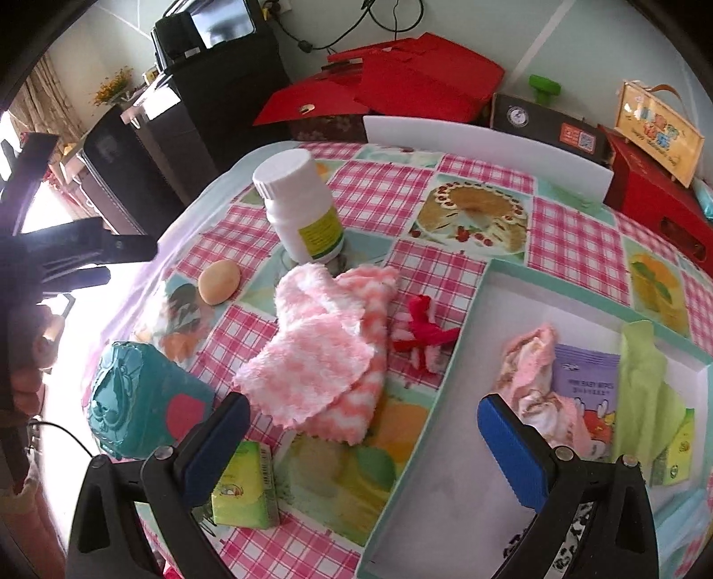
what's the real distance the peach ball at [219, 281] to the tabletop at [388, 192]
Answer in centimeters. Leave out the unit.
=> 21
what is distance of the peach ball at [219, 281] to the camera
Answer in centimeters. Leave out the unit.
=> 25
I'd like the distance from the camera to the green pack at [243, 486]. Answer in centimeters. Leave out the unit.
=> 14
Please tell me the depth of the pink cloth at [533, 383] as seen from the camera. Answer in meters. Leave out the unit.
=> 0.13
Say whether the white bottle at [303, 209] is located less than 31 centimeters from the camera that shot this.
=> Yep
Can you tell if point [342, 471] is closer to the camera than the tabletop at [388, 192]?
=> Yep
